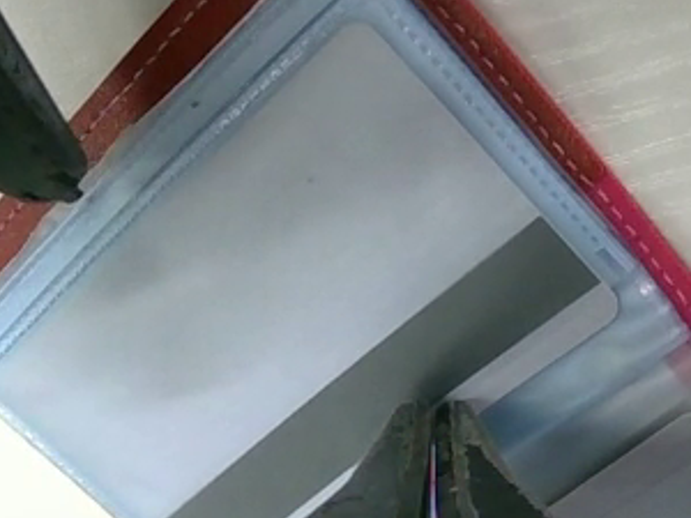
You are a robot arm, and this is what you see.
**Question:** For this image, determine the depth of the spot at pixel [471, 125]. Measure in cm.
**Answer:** Close to 13.5 cm.

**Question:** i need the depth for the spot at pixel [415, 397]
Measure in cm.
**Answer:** 14.8 cm.

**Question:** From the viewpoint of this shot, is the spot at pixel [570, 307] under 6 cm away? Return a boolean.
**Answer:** False

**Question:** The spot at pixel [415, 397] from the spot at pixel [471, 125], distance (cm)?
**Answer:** About 4.2 cm.

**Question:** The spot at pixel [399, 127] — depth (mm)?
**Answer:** The spot at pixel [399, 127] sits about 138 mm away.

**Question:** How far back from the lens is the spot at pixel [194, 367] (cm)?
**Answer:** Roughly 15.7 cm.

